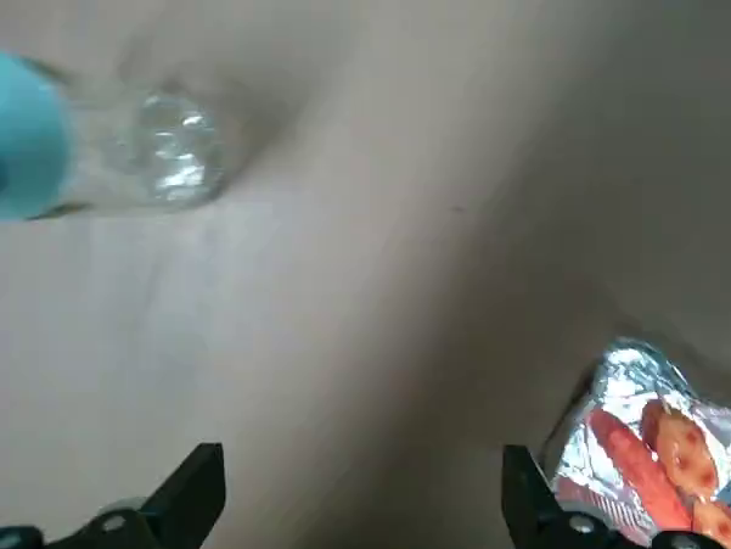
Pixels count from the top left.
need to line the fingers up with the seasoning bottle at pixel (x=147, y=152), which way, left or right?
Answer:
Left, judging by the image.
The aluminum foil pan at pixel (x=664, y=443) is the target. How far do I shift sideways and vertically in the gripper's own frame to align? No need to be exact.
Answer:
Go 22 cm to the right and 9 cm down.
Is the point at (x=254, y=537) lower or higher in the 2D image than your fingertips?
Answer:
The point at (x=254, y=537) is lower in the 2D image.
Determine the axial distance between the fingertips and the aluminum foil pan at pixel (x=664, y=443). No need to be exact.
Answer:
21 cm along the approach axis.
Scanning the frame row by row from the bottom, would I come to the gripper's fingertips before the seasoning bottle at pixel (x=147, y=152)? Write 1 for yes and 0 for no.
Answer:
1.
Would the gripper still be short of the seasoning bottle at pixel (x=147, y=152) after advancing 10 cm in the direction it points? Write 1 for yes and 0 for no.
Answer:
1
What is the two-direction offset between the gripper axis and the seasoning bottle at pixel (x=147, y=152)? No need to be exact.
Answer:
To line the gripper up with the seasoning bottle at pixel (x=147, y=152) in its own frame, it should move 17 cm to the left and 13 cm up.
